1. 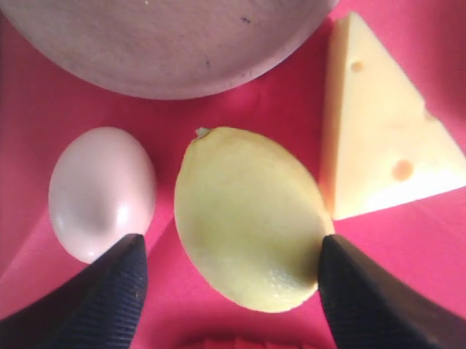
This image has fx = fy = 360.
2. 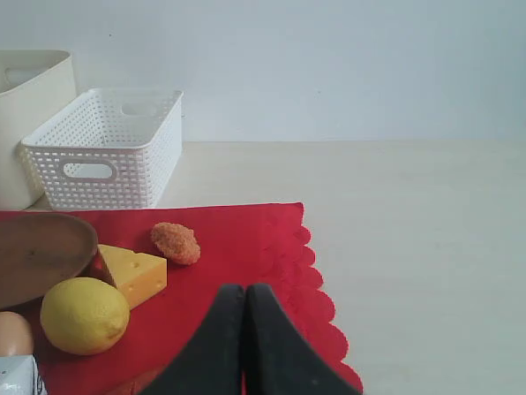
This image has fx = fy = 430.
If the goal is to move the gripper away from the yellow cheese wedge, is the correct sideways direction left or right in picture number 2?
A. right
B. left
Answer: A.
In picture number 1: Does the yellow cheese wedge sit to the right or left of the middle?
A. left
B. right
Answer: B.
